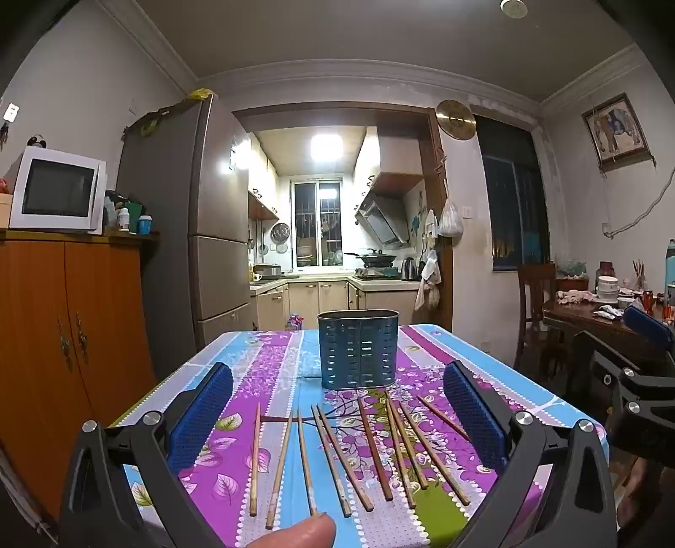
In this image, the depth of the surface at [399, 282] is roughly 2.08 m.
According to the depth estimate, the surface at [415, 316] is 1.93 m from the camera.
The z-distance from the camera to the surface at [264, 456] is 0.27 m.
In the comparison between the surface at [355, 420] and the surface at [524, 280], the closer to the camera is the surface at [355, 420].
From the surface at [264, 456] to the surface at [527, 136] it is 2.91 m.
